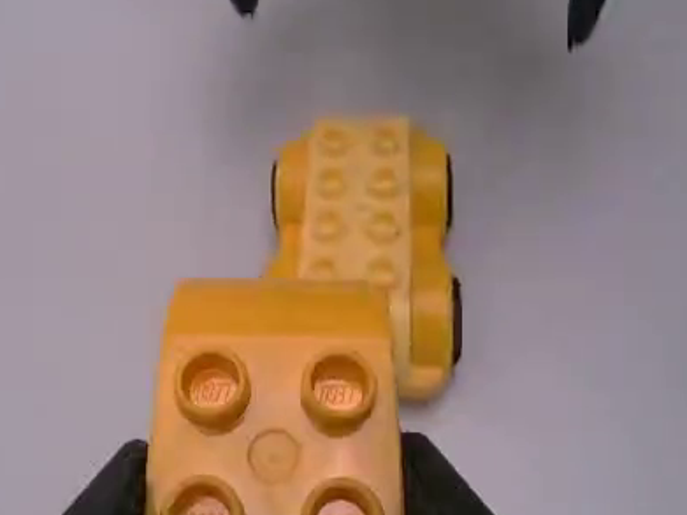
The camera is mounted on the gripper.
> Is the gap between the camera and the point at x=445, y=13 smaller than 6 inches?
No
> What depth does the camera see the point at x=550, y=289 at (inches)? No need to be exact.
9 inches
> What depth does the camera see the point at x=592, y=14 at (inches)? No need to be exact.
7 inches
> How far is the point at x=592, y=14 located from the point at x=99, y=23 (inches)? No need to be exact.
9 inches
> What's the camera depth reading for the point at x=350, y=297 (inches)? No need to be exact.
4 inches
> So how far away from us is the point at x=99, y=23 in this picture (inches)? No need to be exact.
12 inches
